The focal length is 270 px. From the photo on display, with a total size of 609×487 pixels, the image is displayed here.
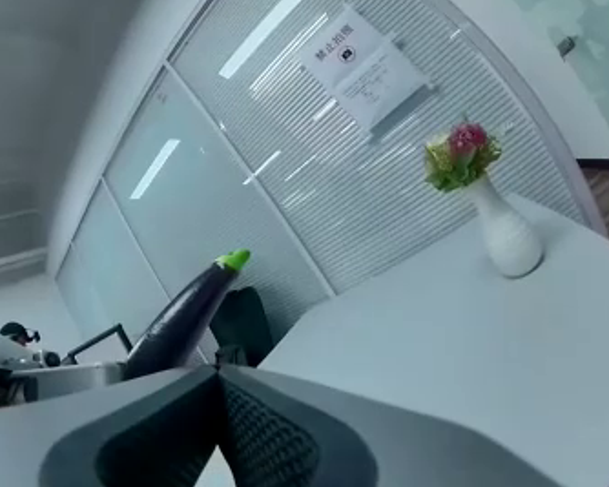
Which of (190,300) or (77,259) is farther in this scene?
(77,259)

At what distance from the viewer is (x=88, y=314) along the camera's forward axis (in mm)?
2541

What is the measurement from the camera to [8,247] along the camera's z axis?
2.43 metres

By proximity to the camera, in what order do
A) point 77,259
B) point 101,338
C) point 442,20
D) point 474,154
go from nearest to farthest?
point 474,154
point 442,20
point 101,338
point 77,259

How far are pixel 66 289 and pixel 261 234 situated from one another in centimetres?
309.9

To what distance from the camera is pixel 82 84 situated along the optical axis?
1668 millimetres

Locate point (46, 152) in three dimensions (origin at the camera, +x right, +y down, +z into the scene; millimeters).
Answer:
(-2839, -1061, 2135)

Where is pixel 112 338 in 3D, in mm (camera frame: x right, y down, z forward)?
(-1168, 621, 1398)

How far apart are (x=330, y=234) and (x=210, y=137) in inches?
32.92

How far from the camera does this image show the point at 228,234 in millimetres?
1515

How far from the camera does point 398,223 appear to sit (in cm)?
118.7

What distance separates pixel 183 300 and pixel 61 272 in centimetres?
386.9

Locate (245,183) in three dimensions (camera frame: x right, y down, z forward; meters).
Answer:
(-0.300, -0.316, 1.397)

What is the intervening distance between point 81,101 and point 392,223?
2607 mm

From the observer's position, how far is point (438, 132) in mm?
1044

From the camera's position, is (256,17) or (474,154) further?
(256,17)

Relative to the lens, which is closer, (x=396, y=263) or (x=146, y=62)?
(x=396, y=263)

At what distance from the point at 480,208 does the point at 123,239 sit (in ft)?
7.46

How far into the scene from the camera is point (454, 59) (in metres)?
0.94

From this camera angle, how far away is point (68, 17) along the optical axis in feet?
4.54

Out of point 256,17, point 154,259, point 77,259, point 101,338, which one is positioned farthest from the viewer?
point 77,259

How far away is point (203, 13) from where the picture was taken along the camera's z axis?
47.33 inches

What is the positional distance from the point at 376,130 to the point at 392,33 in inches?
16.08
